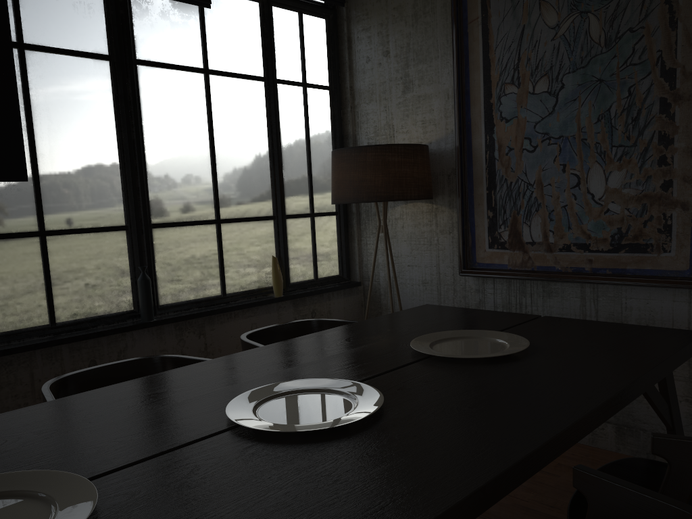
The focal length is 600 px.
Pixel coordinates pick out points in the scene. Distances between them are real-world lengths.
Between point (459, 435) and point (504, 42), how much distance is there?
122 inches

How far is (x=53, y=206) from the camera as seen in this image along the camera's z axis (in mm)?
3475

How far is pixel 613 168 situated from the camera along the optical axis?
359cm

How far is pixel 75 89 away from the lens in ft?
11.6

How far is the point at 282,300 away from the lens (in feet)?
14.9

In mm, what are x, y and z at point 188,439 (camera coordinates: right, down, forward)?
(-470, 481, 1792)

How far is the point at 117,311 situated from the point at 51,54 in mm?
1552

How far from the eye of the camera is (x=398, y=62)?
4668 mm

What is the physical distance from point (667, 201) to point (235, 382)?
2.63 m

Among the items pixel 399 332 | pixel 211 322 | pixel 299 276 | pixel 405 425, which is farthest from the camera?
pixel 299 276

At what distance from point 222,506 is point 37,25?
10.3 ft

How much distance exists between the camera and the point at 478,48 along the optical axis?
4.11m

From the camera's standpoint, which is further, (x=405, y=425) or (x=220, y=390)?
(x=220, y=390)

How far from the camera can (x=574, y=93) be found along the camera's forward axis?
3688 millimetres

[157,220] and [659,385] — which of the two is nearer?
[659,385]

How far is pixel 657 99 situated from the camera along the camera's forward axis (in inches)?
133

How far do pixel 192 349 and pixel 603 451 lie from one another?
2.79 m

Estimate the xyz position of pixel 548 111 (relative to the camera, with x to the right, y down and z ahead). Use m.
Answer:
(1.29, -1.07, 3.82)

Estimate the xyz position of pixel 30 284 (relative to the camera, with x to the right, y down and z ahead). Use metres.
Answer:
(-1.79, 0.03, 3.41)

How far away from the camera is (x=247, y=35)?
4.38 metres

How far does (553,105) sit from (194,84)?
2372mm

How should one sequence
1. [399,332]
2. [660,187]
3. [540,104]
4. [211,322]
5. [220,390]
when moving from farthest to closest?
[211,322]
[540,104]
[660,187]
[399,332]
[220,390]

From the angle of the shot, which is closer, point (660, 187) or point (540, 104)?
point (660, 187)
